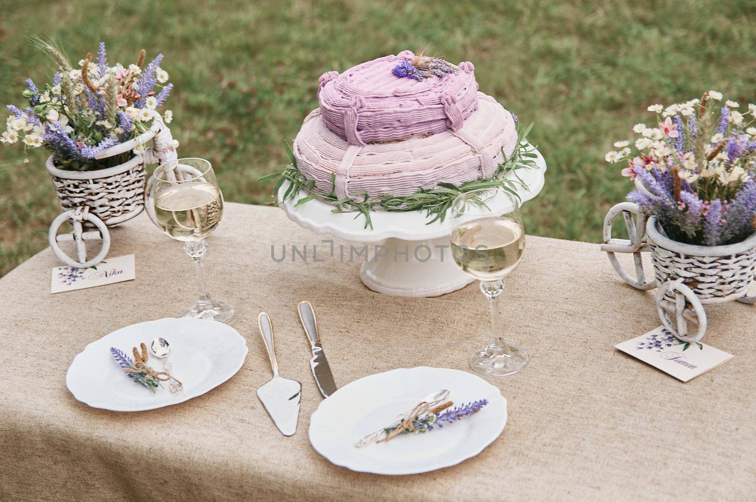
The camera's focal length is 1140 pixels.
The white pedestal cake stand at pixel (400, 239), length end to end? A rough figure will do.
about 30 cm
I need the width of the white wicker bicycle planter at pixel (104, 194). A rough figure will do.
about 13 cm
Could you tell me whether the silver cake server at pixel (278, 386) would fit into a gap 10 cm wide?
yes
Which spans more at its longest, the two-tier wedding cake at pixel (401, 128) or the white plate at pixel (397, 400)?
the two-tier wedding cake
How far is the white plate at pixel (397, 400) from me, looking through this camera? A rough figure will do.
about 116 cm
How long is the wine glass at pixel (491, 263), as best you can tell? A rough figure will do.
about 19 cm
